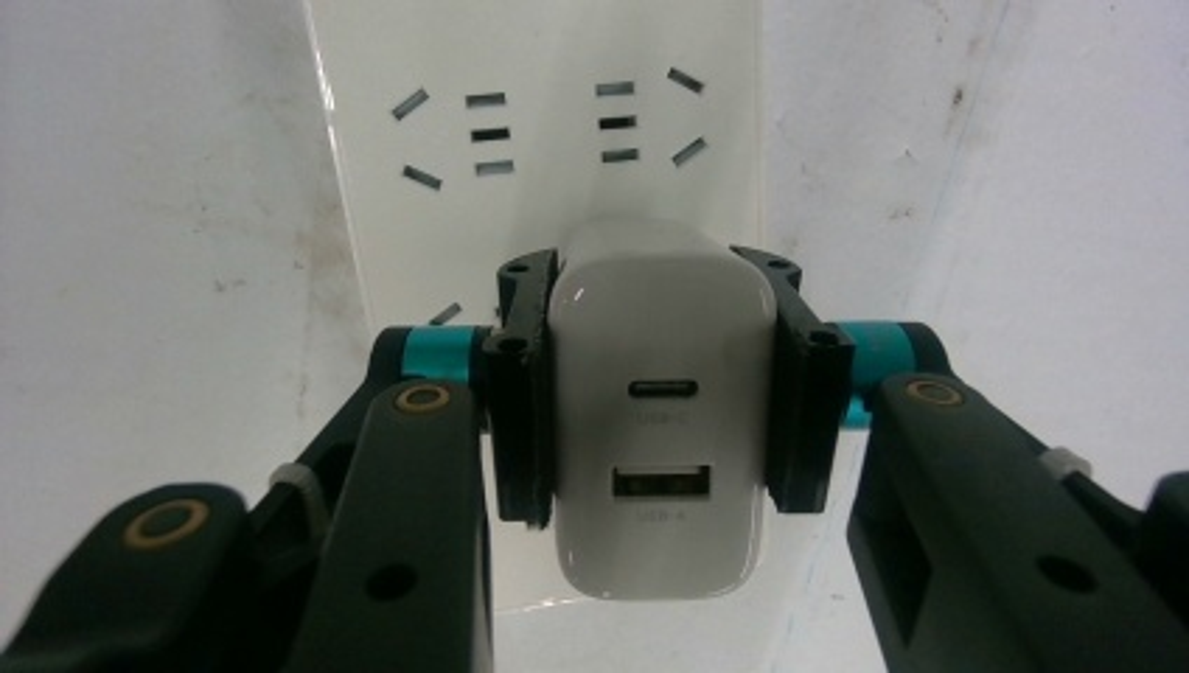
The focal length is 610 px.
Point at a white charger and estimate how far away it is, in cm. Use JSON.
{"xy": [663, 419], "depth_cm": 9.0}
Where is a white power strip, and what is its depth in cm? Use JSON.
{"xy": [548, 141], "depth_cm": 12.1}
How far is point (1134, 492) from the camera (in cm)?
20.3
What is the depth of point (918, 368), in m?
0.085
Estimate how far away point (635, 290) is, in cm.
8.5
